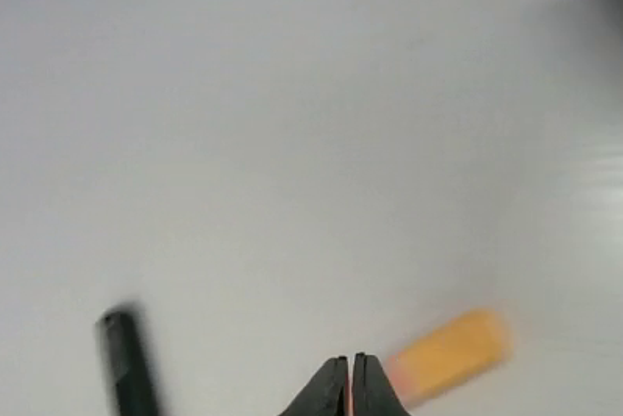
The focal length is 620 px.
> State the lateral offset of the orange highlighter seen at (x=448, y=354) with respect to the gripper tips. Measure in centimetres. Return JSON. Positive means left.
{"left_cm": -3.6}
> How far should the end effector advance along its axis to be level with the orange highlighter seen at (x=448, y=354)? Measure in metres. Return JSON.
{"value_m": 0.060}
